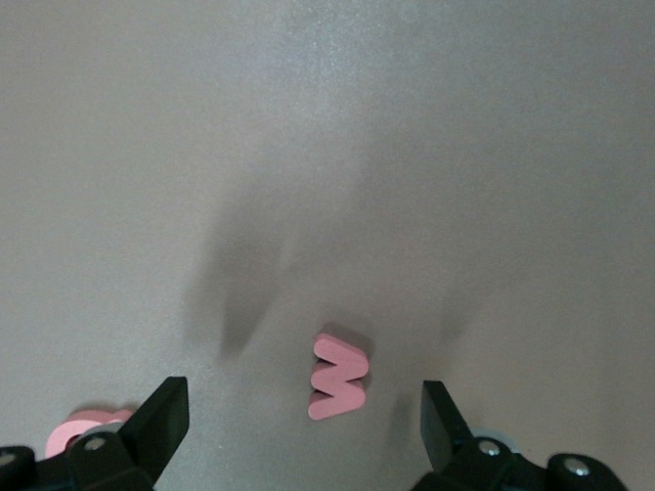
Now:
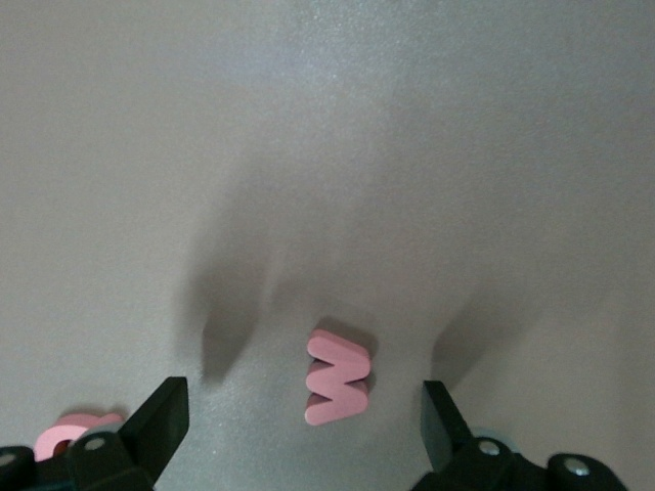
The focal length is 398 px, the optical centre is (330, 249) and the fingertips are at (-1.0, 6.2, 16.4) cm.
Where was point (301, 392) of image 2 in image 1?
[305, 390]
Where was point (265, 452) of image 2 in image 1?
[268, 446]
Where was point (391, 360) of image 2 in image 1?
[386, 361]
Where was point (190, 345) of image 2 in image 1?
[196, 343]
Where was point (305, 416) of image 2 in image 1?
[308, 412]
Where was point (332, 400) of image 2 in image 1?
[333, 397]
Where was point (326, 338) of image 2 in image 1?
[329, 340]
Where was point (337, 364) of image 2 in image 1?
[339, 364]
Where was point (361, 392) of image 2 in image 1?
[360, 390]
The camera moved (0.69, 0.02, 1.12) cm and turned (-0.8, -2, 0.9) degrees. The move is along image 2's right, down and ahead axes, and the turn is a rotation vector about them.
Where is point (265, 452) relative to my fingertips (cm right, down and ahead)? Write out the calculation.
Same point in image 1: (268, 446)
Lens distortion: small
Without the rotation = (268, 446) rotated by (0.8, 2, -0.9) degrees = (286, 439)
Shift in x = 286 - 265 = 21 px
Pixels from centre = 286 - 330 = -44 px
Depth = (focal length · move right - pixels from centre · move ahead) / shift = (398 · 0.69 - (-44) · 1.12) / 21 = (274.62 - (-49.28)) / 21 = 323.9 / 21 = 15.4 cm
Right of the camera = (x - centre x) · depth / focal length = (265 - 330) · 15.4 / 398 = -2.5 cm
Down from the camera = (y - centre y) · depth / focal length = (452 - 249) · 15.4 / 398 = 7.9 cm
Offset = (right, down, depth) - fingertips = (-2.5, 7.9, 15.4) - (-1.0, 6.2, 16.4) = (-1.5, 1.7, -1.0) cm
Would closing now pinch that exact spot? maybe
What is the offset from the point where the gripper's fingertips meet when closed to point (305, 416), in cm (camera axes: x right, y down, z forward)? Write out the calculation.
Same point in image 1: (308, 412)
Lens distortion: small
Without the rotation = (308, 412) rotated by (0.8, 2, -0.9) degrees = (324, 406)
Shift in x = 324 - 305 = 19 px
Pixels from centre = 324 - 330 = -6 px
Depth = (focal length · move right - pixels from centre · move ahead) / shift = (398 · 0.69 - (-6) · 1.12) / 19 = (274.62 - (-6.72)) / 19 = 281.34 / 19 = 14.8 cm
Right of the camera = (x - centre x) · depth / focal length = (305 - 330) · 14.8 / 398 = -0.9 cm
Down from the camera = (y - centre y) · depth / focal length = (416 - 249) · 14.8 / 398 = 6.2 cm
Offset = (right, down, depth) - fingertips = (-0.9, 6.2, 14.8) - (-1.0, 6.2, 16.4) = (0.1, 0.0, -1.6) cm
Would closing now pinch that exact spot? yes
